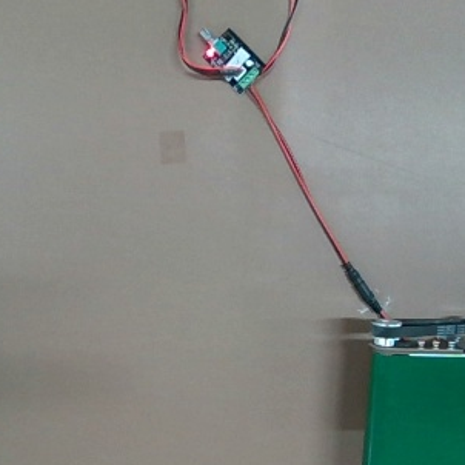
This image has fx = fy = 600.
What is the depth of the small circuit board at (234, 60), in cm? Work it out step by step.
Actual size ≈ 6.6 cm
Endpoints: (202, 29), (254, 80)
Size in the image = √((254 - 202)² + (80 - 29)²) = 73 px
Depth = focal length · actual size / size in the image = 600 · 6.6 / 73 = 54.2 cm
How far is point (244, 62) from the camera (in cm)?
54.2
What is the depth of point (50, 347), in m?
0.58
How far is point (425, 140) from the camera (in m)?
0.57
